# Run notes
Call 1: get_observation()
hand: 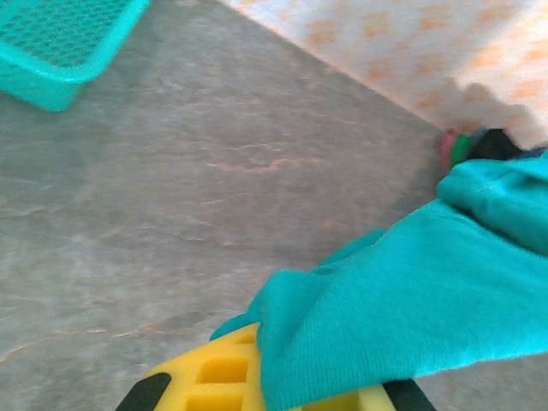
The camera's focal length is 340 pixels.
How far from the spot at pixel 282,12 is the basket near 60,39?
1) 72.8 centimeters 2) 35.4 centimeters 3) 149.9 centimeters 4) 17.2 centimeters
2
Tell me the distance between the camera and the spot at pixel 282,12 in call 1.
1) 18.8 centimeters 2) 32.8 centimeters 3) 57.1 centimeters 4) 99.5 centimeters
3
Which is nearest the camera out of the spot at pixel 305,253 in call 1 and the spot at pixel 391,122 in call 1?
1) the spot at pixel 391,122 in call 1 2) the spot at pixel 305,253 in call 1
2
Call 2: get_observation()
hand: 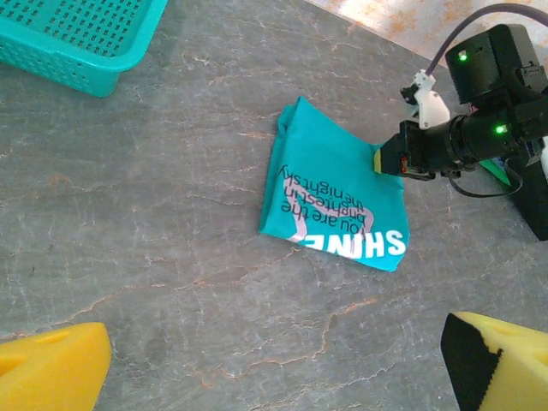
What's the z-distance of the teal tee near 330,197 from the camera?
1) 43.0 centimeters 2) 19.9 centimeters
1
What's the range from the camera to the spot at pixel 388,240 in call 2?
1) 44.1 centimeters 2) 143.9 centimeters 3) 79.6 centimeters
1
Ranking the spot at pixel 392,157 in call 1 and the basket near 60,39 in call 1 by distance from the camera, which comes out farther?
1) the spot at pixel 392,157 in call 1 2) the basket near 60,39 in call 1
1
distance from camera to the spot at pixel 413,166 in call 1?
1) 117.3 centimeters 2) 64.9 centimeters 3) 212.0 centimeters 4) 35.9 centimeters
2
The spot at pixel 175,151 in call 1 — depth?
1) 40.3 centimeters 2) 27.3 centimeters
1
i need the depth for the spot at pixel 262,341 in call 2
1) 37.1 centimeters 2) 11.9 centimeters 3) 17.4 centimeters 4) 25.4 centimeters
1
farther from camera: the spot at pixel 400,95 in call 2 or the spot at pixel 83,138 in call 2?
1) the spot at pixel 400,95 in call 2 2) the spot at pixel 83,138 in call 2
1
